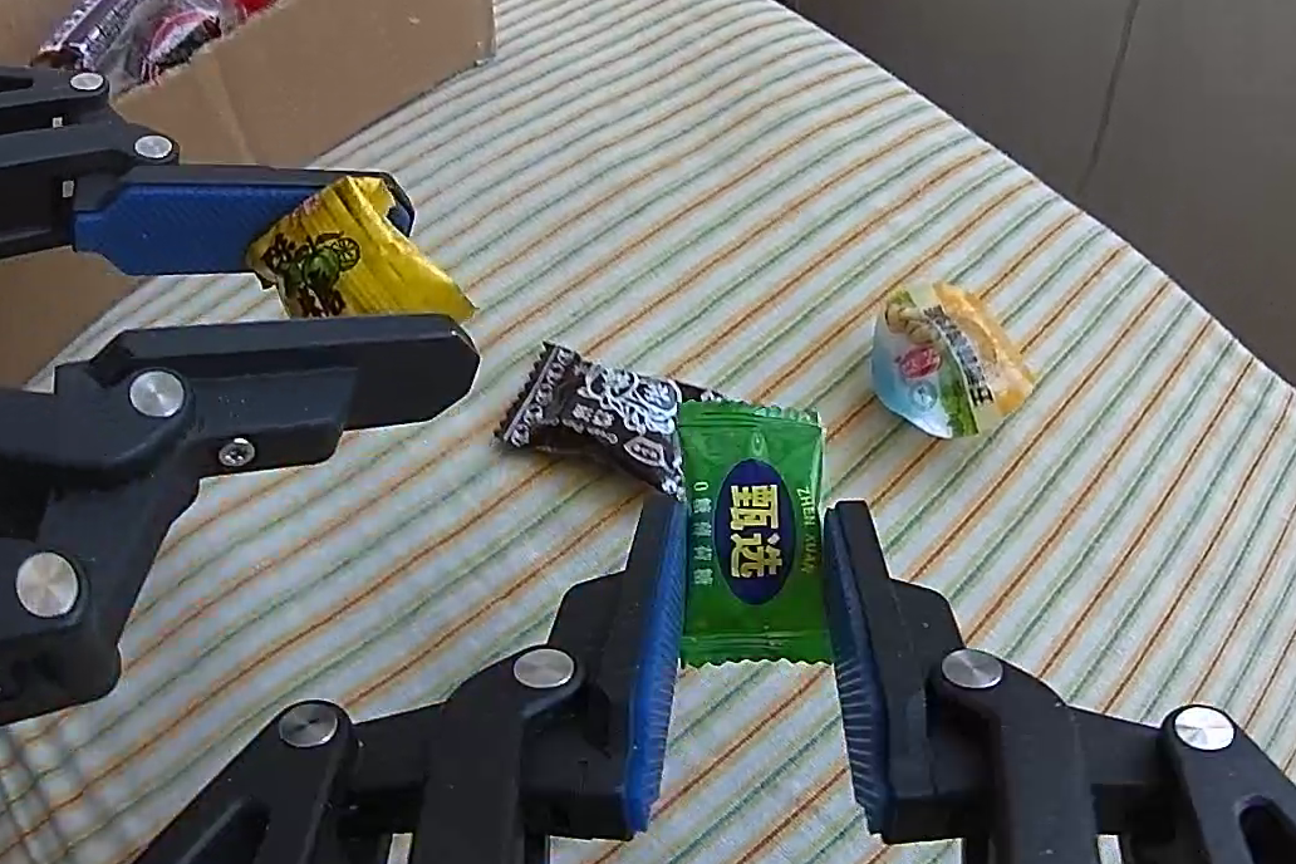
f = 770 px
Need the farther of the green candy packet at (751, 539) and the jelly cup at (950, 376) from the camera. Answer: jelly cup
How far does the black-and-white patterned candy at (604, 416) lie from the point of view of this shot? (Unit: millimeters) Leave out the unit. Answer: 168
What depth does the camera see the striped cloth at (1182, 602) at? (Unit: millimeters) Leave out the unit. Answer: 161
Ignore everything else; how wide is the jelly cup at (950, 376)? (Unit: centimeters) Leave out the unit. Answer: 4.1
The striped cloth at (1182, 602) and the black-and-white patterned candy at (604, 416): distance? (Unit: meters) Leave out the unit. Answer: 0.148
